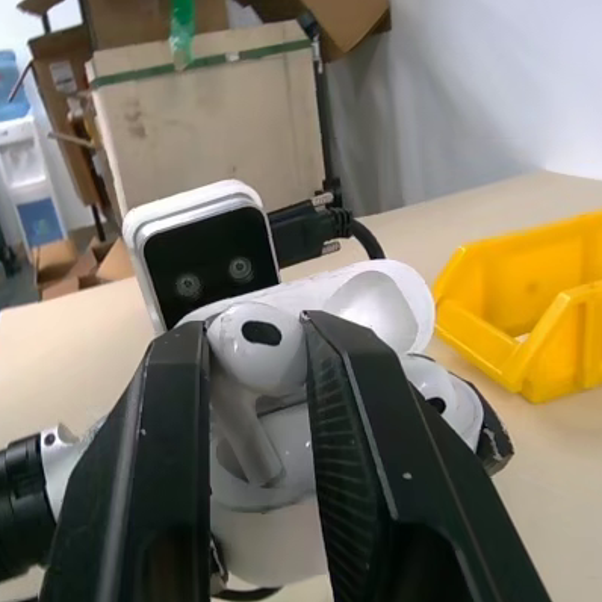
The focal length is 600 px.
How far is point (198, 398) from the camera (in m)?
0.071
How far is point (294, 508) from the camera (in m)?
0.105
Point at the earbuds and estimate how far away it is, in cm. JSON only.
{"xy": [260, 336], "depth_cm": 9.6}
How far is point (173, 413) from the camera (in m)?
0.069
